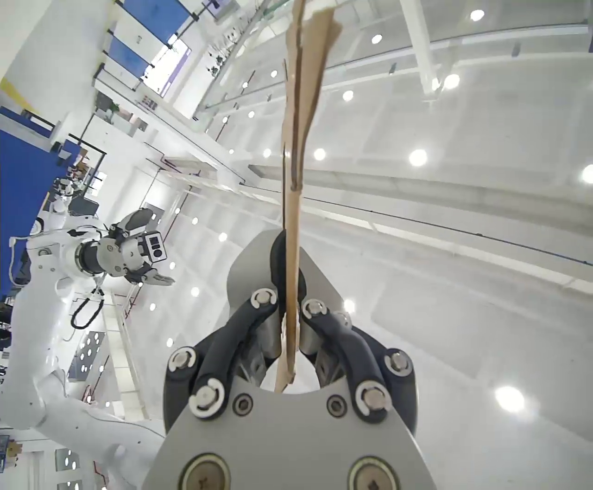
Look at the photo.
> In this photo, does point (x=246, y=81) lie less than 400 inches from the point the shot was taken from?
yes
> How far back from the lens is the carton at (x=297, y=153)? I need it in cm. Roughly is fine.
7
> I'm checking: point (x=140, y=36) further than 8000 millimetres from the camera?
no
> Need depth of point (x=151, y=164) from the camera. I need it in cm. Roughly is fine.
661
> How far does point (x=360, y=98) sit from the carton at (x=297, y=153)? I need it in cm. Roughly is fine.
538
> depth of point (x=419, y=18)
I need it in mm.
2029
